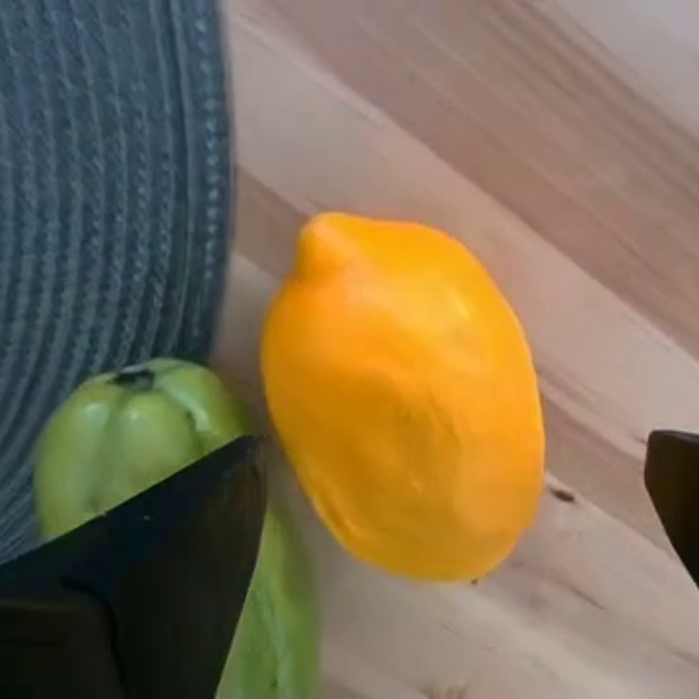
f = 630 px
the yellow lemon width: 5 centimeters
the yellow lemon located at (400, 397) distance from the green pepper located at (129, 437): 5 centimeters
